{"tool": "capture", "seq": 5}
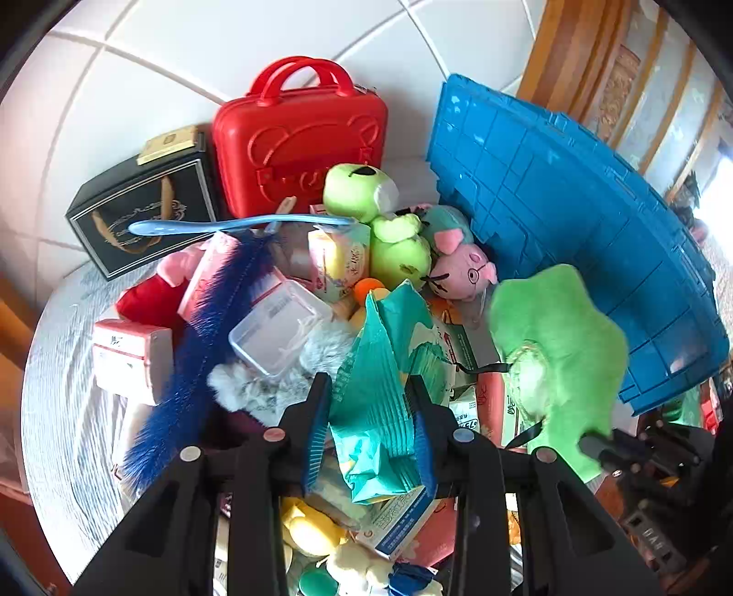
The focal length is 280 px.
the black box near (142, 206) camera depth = 32.3 cm
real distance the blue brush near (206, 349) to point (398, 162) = 64.8 cm
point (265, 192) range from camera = 40.2 cm
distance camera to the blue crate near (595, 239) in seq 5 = 23.9 cm
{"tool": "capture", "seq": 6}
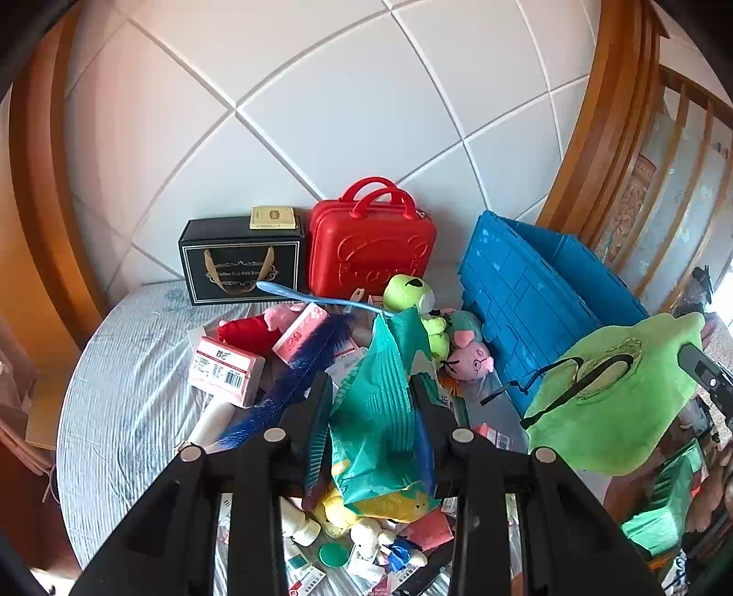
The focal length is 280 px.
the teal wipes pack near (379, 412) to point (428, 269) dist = 84.4 cm
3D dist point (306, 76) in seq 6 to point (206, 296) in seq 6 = 54.8 cm
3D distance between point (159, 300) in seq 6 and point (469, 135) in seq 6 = 95.2 cm
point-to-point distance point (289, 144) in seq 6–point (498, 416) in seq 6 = 77.1 cm
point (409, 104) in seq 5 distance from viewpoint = 56.5 cm
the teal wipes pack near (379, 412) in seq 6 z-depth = 10.9 cm
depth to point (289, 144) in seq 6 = 54.2 cm
